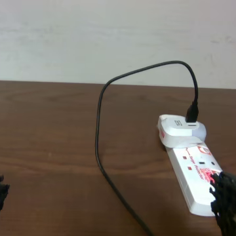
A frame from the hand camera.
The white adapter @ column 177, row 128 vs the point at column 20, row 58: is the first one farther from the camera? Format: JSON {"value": false}
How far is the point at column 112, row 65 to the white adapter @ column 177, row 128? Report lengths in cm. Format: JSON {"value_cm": 31.7}
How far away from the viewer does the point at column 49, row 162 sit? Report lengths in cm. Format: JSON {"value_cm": 33.3}
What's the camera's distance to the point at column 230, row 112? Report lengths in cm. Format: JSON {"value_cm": 51.0}
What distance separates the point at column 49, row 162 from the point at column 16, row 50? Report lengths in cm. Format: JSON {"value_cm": 37.5}
